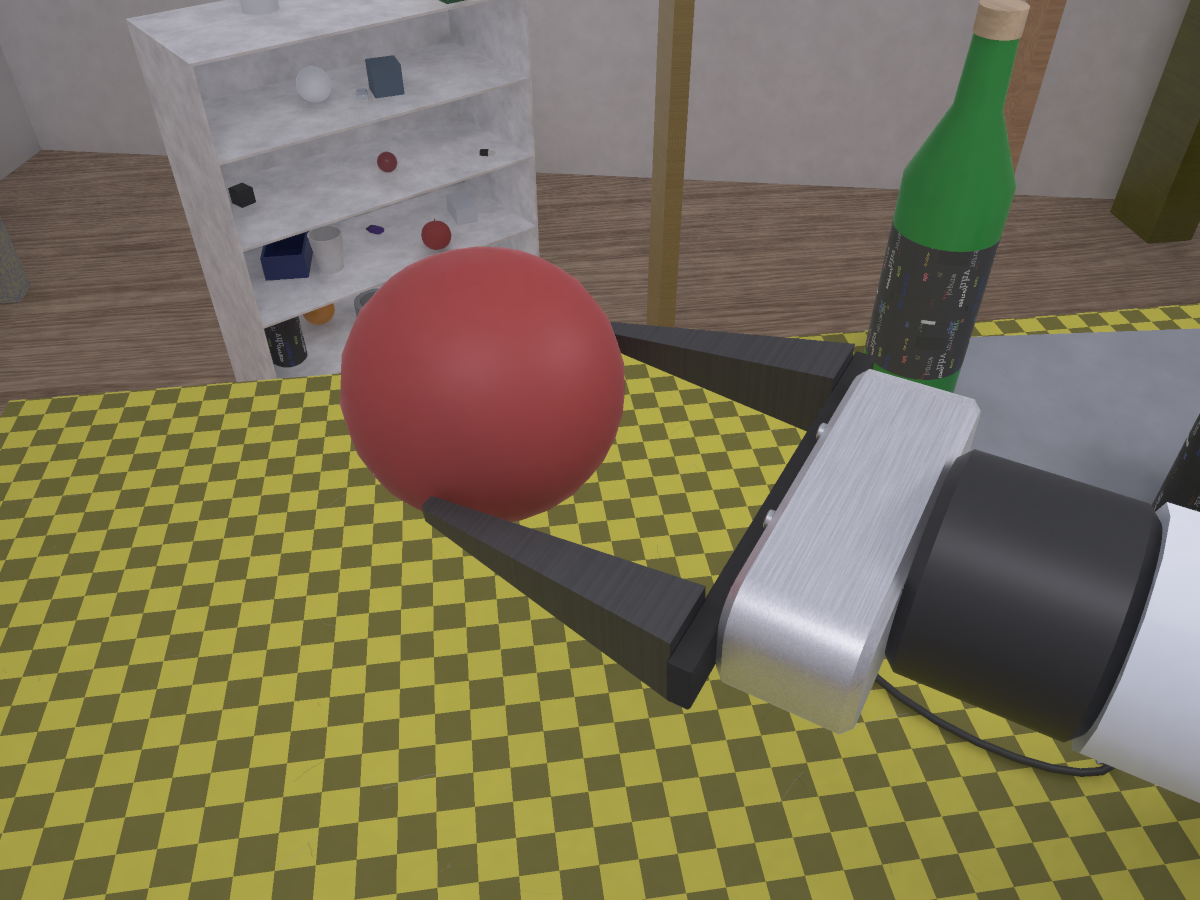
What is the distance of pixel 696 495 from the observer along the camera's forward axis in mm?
694

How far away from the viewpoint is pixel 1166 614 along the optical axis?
185 mm

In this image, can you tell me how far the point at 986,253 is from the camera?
66.9 centimetres

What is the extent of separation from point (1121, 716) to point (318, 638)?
497 millimetres

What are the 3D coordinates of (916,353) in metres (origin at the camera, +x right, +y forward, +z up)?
(0.239, 0.719, 0.073)

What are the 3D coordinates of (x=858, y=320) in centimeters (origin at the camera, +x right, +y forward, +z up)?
(69.0, 254.3, 34.6)

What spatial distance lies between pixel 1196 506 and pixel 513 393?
1.770ft

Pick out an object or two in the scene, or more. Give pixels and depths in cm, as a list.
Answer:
- bottle [950, 216]: 64.7 cm

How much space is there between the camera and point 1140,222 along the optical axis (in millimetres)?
2884

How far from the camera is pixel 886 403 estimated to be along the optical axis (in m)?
0.245

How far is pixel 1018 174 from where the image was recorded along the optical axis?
3071 mm

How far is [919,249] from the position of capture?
2.203 ft

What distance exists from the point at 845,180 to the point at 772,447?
8.707ft

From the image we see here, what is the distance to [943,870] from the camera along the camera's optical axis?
0.484 m

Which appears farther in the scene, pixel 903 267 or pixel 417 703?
pixel 903 267

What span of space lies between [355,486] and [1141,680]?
589 mm

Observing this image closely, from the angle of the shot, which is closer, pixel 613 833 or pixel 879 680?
pixel 613 833

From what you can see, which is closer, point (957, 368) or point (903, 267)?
point (903, 267)
